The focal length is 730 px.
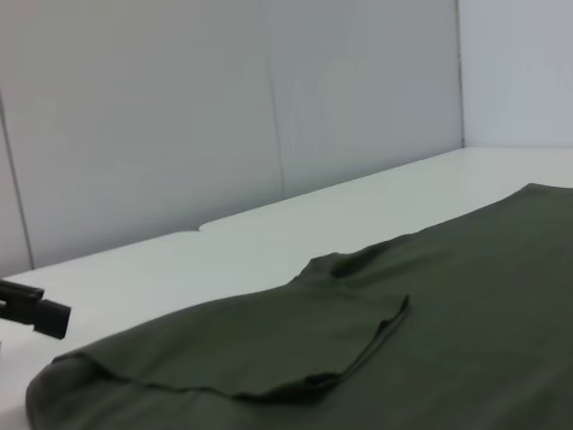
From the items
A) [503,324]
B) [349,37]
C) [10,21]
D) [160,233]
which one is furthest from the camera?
[349,37]

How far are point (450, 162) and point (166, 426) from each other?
86.0cm

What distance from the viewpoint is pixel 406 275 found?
2.089ft

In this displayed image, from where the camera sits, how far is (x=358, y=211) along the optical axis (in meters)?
0.92

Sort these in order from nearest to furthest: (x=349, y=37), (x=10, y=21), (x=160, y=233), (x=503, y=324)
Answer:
(x=503, y=324) → (x=10, y=21) → (x=160, y=233) → (x=349, y=37)

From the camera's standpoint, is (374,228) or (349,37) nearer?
(374,228)

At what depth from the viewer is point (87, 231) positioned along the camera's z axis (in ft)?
2.94

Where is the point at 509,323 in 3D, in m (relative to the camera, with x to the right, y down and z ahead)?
(0.153, 0.074, 0.506)

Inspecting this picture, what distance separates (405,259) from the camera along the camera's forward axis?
674mm

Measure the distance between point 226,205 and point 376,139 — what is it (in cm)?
29.8

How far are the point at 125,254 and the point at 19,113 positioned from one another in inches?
7.90

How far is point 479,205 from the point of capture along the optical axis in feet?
2.84

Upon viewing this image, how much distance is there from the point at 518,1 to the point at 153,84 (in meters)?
0.60

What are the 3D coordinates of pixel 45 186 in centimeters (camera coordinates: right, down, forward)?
(-28.4, -3.4, 85.9)

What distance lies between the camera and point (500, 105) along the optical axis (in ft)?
4.03

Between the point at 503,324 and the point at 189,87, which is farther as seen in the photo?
the point at 189,87

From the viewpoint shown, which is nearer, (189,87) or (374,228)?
(374,228)

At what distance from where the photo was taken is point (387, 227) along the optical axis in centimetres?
82.5

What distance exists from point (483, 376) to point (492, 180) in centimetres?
60.9

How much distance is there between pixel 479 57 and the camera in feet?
4.04

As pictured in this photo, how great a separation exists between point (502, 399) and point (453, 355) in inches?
2.48

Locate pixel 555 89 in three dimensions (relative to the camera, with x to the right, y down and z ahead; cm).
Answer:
(41.8, -19.5, 114.8)

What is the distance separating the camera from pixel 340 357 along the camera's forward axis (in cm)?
47.9
